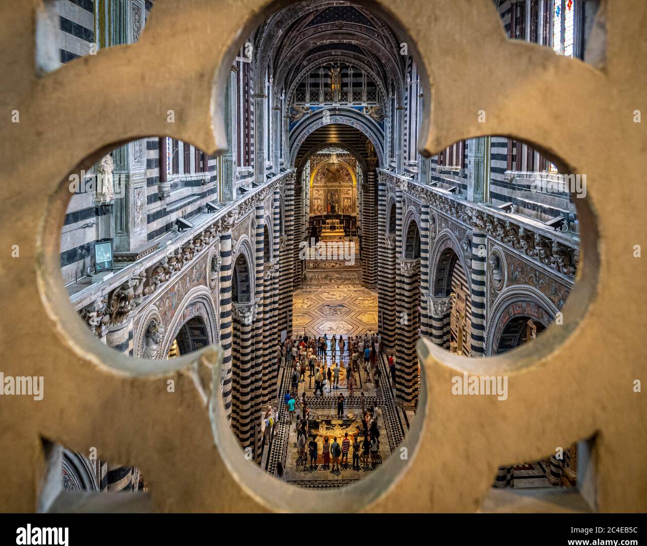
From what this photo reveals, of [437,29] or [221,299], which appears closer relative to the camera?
[437,29]

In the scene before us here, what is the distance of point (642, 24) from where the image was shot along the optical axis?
57.7 inches

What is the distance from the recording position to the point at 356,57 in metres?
26.8

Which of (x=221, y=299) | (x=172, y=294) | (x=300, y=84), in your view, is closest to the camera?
(x=172, y=294)

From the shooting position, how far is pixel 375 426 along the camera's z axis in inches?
676

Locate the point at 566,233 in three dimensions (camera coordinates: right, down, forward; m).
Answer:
(2.96, -0.49, 7.26)

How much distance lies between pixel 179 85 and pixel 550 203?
304 inches

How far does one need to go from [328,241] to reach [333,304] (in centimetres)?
1665

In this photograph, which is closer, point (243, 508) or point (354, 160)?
point (243, 508)

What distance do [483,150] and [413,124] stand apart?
10.1 metres

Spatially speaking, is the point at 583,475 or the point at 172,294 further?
the point at 172,294

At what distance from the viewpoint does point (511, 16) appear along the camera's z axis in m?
10.7

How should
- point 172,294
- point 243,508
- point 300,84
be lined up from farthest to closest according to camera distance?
point 300,84 → point 172,294 → point 243,508

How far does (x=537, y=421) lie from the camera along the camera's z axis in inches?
57.7

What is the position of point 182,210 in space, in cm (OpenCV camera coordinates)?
(-207, -91, 877)

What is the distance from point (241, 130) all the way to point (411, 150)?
9003mm

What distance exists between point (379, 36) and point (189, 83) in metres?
23.3

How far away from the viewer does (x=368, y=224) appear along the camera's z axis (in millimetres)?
35969

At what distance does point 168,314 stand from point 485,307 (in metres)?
6.20

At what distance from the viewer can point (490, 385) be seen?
1.47 metres

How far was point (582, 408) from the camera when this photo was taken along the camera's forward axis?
1.47 metres

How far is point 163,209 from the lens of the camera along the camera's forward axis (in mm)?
7828

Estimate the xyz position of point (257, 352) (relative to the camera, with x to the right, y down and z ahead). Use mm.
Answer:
(-1912, 2303, 17375)
